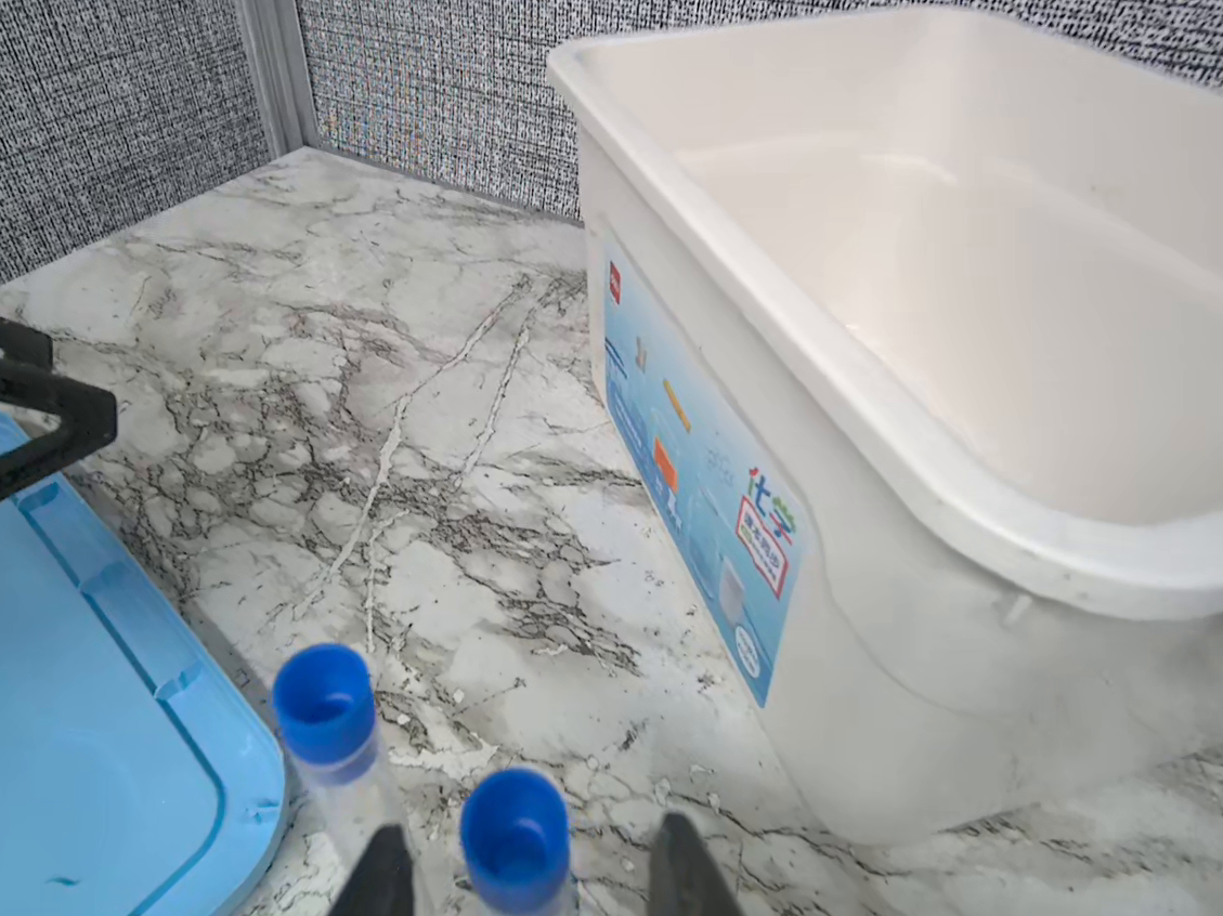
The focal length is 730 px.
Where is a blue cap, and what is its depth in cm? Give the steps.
Position in the image: (515, 816)
Opposite edges: (460, 841), (569, 841)
Size in pixels = 569 - 460 = 109 px
True size ≈ 1.5 cm
Distance from the camera = focal length * true size / size in pixels = 730 * 1.5 / 109 = 10.0 cm
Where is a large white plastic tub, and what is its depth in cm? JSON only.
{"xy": [1092, 388], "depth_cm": 32.4}
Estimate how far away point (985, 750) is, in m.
0.19
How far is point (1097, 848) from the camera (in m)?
0.25
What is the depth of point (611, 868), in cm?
24.9
